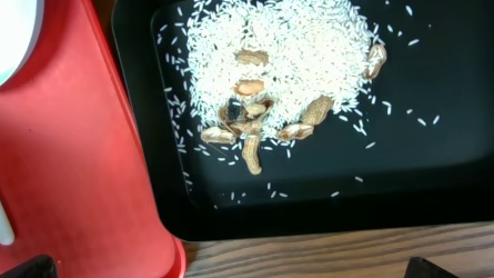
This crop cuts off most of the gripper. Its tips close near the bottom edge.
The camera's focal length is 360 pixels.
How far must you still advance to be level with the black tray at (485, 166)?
In the pointing direction, the distance still to close between the jaws and the black tray at (485, 166) is 146 mm.
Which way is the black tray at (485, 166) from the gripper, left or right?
The side of the gripper that the black tray at (485, 166) is on is the right.
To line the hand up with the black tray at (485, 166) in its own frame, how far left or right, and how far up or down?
Aligning the claw with the black tray at (485, 166) in the tool frame takes 175 mm to the right and 46 mm down.
